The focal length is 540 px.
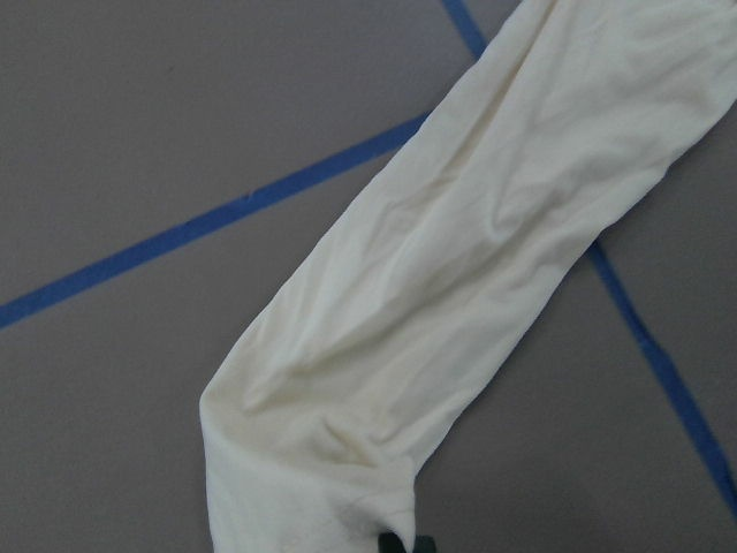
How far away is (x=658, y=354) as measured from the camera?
0.777ft

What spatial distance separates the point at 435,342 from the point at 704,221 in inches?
5.55

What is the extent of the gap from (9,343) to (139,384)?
0.060m

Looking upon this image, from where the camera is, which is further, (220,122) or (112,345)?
(220,122)

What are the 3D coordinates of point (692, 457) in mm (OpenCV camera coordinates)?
(138, 76, 227)

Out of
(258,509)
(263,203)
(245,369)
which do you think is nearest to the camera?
(258,509)

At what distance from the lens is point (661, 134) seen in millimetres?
259

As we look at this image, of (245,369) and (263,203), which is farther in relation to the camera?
(263,203)

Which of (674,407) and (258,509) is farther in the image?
(674,407)

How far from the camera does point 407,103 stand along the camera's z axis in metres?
0.261

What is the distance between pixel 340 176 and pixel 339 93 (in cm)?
4.3

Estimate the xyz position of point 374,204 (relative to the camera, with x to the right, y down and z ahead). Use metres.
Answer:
(0.003, -0.034, 0.243)

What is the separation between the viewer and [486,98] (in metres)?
0.254

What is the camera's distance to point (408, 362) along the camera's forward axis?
0.745 ft

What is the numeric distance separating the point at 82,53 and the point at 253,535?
0.238 metres

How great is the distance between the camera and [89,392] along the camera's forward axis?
22.8 centimetres

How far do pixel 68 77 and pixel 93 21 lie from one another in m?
0.033

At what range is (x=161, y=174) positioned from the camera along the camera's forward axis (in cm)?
25.1

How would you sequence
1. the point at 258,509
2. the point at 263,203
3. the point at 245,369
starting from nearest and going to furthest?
1. the point at 258,509
2. the point at 245,369
3. the point at 263,203

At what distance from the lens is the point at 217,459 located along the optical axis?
0.214m

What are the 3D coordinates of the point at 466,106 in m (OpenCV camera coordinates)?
(0.046, -0.082, 0.253)

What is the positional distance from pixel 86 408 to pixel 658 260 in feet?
0.855

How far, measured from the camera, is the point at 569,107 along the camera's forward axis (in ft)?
0.840
